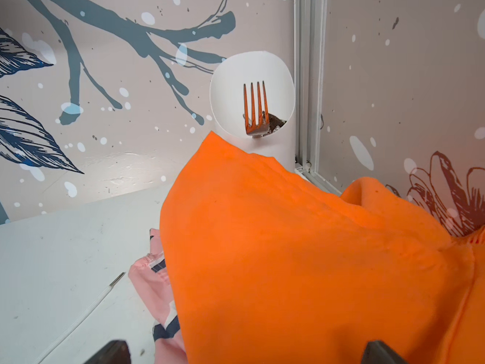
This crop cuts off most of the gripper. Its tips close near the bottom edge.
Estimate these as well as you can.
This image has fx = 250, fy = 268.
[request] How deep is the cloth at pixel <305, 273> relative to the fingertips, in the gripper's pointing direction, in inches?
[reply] 2.6
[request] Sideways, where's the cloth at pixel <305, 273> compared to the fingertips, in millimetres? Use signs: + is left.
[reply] -40
